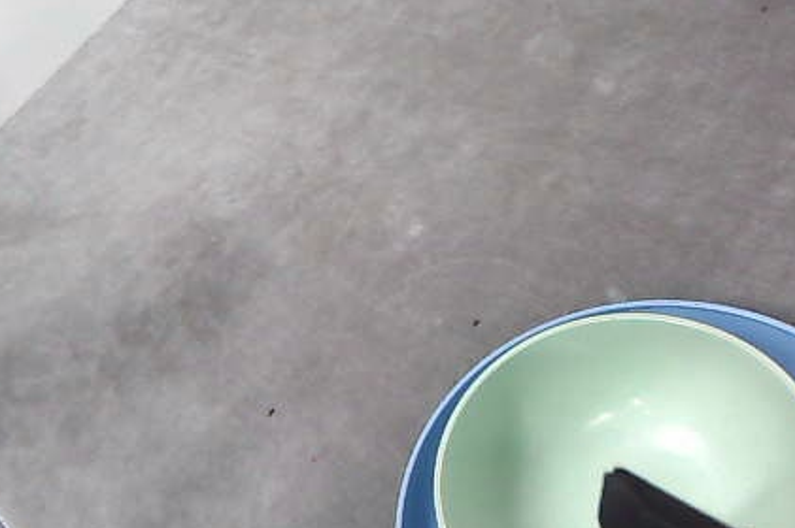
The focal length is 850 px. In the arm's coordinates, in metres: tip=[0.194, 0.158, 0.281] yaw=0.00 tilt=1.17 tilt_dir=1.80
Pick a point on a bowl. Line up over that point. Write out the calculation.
Bowl: at (669, 398)
Where the gripper would land: below the picture
Offset right in the picture ≈ 0.055 m
Offset up in the picture ≈ 0.147 m
Picture right, in the arm's axes = (cos(yaw), sin(yaw)) = (cos(0.00), sin(0.00)) = (1.000, 0.000)
Picture up, in the arm's axes = (-sin(yaw), cos(yaw)) = (0.000, 1.000)
Move = offset right · picture right + offset up · picture up = 0.055 · (1.000, 0.000) + 0.147 · (0.000, 1.000) = (0.055, 0.147) m
Target = tip + move = (0.194, 0.158) + (0.055, 0.147) = (0.249, 0.305) m
Distance to move = √(0.055² + 0.147²) = 0.157 m
Lined up before moving (within 0.02 m)? 0.157 ≥ 0.02, so no
